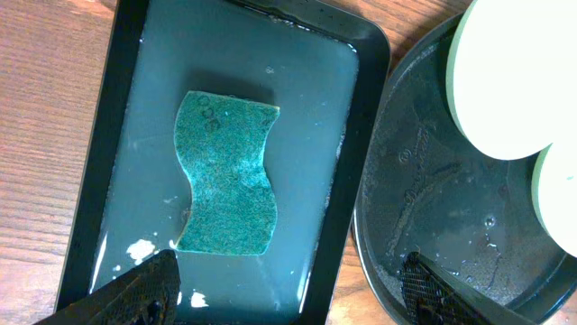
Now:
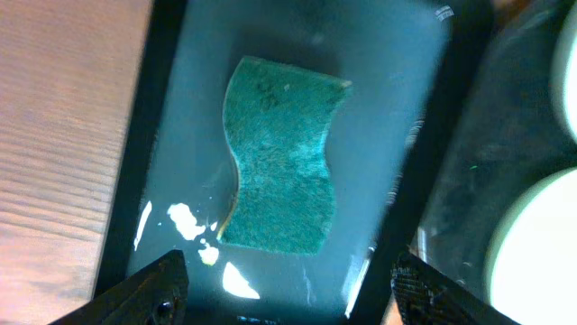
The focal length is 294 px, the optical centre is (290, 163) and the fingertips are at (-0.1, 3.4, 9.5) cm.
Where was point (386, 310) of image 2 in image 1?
[330, 304]
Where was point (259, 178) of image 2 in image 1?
[208, 190]
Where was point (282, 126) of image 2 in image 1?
[225, 145]
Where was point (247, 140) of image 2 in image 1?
[196, 159]
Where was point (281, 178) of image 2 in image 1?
[227, 189]
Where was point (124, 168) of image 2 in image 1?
[85, 192]
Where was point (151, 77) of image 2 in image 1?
[108, 109]
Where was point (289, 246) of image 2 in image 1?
[239, 248]
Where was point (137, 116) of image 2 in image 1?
[96, 144]
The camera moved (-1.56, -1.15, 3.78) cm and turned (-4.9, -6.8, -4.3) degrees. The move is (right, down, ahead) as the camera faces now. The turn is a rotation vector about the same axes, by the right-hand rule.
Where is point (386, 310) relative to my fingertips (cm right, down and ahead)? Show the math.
In image 1: (330, 304)
Lens distortion: small
Corrected for the turn = (330, 304) rotated by (4.9, 6.8, 4.3) degrees = (354, 281)
Parallax in x = 354 - 386 = -32 px
Pixels from centre = 354 - 290 = 64 px
Depth = (focal length * move right - pixels from centre * move ahead) / parallax = (294 * (-1.56) - 64 * 3.78) / (-32) = (-458.64 - 241.92) / (-32) = -700.56 / (-32) = 21.9 cm
Right of the camera = (x - centre x) * depth / focal length = (386 - 290) * 21.9 / 294 = 7.2 cm
Down from the camera = (y - centre y) * depth / focal length = (310 - 163) * 21.9 / 294 = 10.9 cm
Offset = (right, down, depth) - fingertips = (7.2, 10.9, 21.9) - (-0.1, 3.4, 9.5) = (7.3, 7.5, 12.4) cm
Is that point where the fingertips would close? no
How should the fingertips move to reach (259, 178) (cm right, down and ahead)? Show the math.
In image 1: (208, 190)
Lens distortion: small
Corrected for the turn = (208, 190) rotated by (4.9, 6.8, 4.3) degrees = (244, 160)
Parallax in y = 160 - 178 = -18 px
Pixels from centre = 160 - 163 = -3 px
Depth = (focal length * move down - pixels from centre * move ahead) / parallax = (294 * (-1.15) - (-3) * 3.78) / (-18) = (-338.1 - (-11.34)) / (-18) = -326.76 / (-18) = 18.2 cm
Right of the camera = (x - centre x) * depth / focal length = (259 - 290) * 18.2 / 294 = -1.9 cm
Down from the camera = (y - centre y) * depth / focal length = (178 - 163) * 18.2 / 294 = 0.9 cm
Offset = (right, down, depth) - fingertips = (-1.9, 0.9, 18.2) - (-0.1, 3.4, 9.5) = (-1.8, -2.5, 8.7) cm
Is that point where the fingertips would close? no
